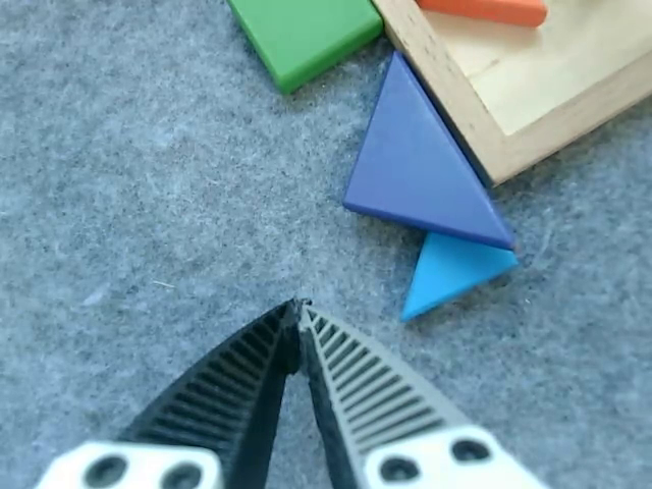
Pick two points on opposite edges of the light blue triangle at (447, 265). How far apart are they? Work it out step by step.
Physical size ≈ 1.7 cm
Opposite edges: (431, 233), (461, 292)
Size in pixels = √((461 − 431)² + (292 − 233)²) = 66 px
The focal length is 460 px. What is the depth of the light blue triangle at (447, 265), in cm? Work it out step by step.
Distance from the camera = focal length × physical size / size in pixels = 460 × 1.7 / 66 = 11.8 cm
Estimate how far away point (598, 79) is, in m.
0.126
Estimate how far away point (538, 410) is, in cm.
12.4
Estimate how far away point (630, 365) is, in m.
0.121
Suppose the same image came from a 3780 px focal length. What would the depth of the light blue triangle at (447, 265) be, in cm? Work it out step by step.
Distance from the camera = focal length × physical size / size in pixels = 3780 × 1.7 / 66 = 97.4 cm
